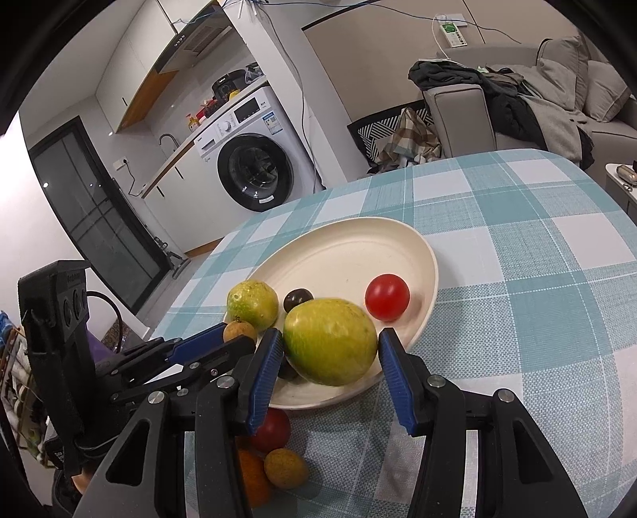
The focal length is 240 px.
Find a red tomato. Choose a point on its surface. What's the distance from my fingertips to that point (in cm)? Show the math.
Where the fingertips would meet: at (332, 342), depth: about 12.9 cm
Red tomato: at (387, 296), depth: about 15.4 cm
Forward = object depth - fingertip depth = 15.4 - 12.9 = 2.5 cm
Right of the fingertips: about 3.6 cm
Down from the fingertips: about -2.3 cm
Total distance = sqrt(forward^2 + right^2 + down^2) = sqrt(2.5^2 + 3.6^2 + (-2.3)^2) = 4.9 cm
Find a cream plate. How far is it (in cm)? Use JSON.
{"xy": [350, 255], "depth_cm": 24.4}
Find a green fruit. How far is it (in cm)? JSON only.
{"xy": [253, 305], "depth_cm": 19.4}
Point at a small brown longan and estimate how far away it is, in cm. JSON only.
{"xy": [238, 330], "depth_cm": 17.4}
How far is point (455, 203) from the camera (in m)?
0.24
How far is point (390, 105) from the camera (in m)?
1.24
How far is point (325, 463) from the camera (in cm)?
11.4
